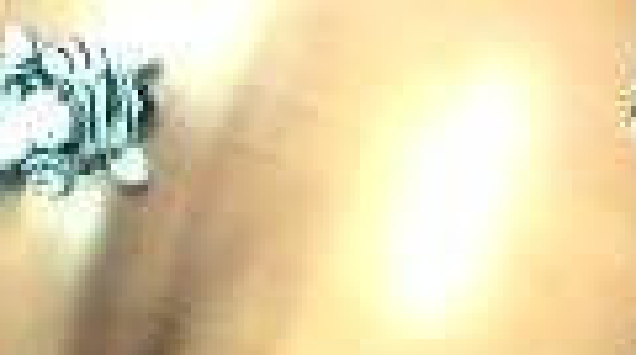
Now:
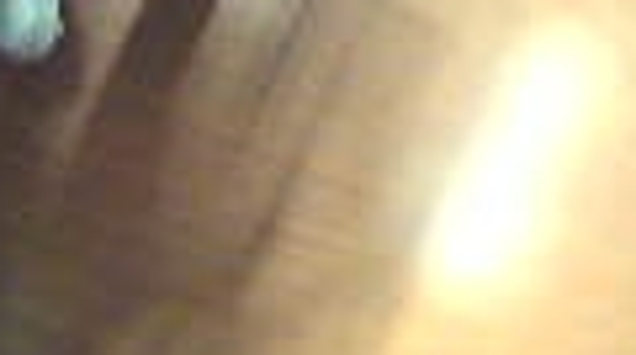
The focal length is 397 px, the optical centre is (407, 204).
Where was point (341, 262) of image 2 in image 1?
[248, 250]
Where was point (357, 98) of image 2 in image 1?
[247, 186]
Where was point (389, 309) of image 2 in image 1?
[272, 272]
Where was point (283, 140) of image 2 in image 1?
[222, 204]
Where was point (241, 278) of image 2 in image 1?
[209, 257]
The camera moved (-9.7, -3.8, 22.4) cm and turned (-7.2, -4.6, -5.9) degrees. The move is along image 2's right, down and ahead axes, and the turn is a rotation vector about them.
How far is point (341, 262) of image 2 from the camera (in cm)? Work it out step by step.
Match in image 1: (248, 250)
Lens distortion: too large to triangulate
Depth by eye: about 14.8 cm
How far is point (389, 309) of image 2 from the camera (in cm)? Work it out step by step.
Match in image 1: (272, 272)
Lens distortion: small
With the camera's turn undone = (272, 272) rotated by (7.2, 4.6, 5.9) degrees = (304, 208)
Disparity in y = 208 - 309 = -101 px
Pixels from centre = 208 - 204 = 4 px
Depth = (focal length * move down - pixels from centre * move ahead) / disparity = (397 * (-3.8) - 4 * 22.4) / (-101) = (-1508.6 - 89.6) / (-101) = -1598.2 / (-101) = 15.8 cm
